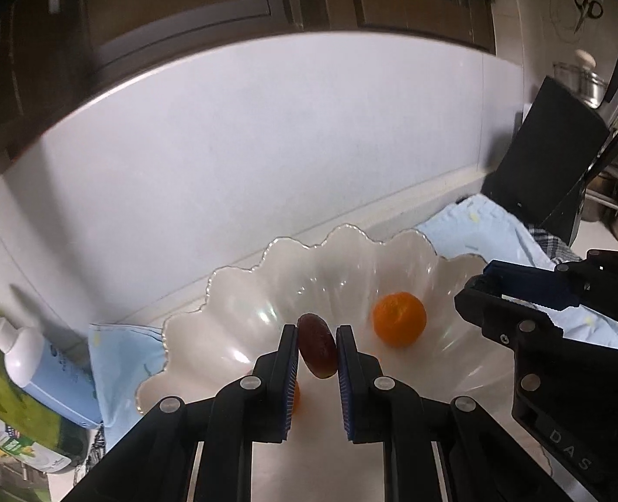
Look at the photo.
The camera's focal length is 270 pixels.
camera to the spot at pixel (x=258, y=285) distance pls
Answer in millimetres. Close to 233 mm.
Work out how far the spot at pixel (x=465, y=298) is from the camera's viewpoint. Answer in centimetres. Estimated at 11.6 cm.
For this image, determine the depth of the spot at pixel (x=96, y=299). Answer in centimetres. I'd say 18.8 cm.
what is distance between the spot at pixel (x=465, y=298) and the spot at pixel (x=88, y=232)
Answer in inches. 10.3 in or so.
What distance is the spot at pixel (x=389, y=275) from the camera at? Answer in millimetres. 228 mm, roughly.
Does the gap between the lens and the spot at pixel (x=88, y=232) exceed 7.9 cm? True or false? True
